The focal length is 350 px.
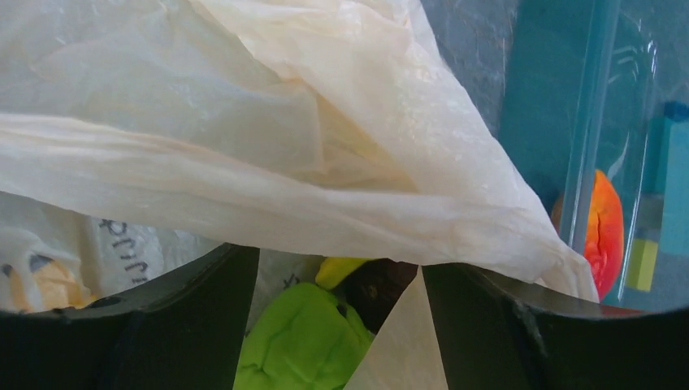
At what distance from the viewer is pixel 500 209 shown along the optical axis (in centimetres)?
11.4

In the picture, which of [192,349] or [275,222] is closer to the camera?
[192,349]

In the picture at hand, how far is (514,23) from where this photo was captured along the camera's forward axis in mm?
270

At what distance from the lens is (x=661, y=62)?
361 millimetres

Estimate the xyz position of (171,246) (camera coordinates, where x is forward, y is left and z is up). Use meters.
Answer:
(0.173, 0.085, -0.025)

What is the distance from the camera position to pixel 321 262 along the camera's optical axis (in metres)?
0.206

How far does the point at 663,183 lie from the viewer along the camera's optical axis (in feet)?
1.096

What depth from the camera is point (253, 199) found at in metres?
0.119

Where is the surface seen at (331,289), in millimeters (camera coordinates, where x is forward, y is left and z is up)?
(198, 7, -53)

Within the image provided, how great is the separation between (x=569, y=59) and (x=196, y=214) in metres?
0.328

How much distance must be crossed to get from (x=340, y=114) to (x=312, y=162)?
0.024 metres

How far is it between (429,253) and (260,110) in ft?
0.327

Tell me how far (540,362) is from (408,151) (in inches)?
3.45

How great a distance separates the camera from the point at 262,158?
159 mm

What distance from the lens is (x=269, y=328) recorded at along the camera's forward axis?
176 mm

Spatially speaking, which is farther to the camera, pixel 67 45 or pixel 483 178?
pixel 67 45

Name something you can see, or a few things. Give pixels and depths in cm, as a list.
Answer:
- yellow fruit [341,270]: 19.1 cm
- red-orange fruit [603,231]: 25.2 cm
- green fruit [296,333]: 17.9 cm
- teal tub [552,106]: 29.4 cm

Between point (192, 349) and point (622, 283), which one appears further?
point (622, 283)
